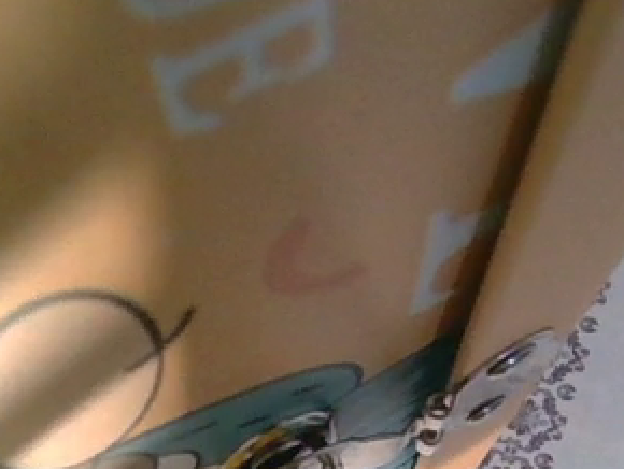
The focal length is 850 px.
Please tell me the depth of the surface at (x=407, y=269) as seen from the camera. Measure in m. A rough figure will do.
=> 0.07 m.
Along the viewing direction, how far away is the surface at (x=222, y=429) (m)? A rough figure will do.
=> 0.08 m.
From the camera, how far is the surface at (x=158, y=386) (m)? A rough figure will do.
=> 0.06 m.
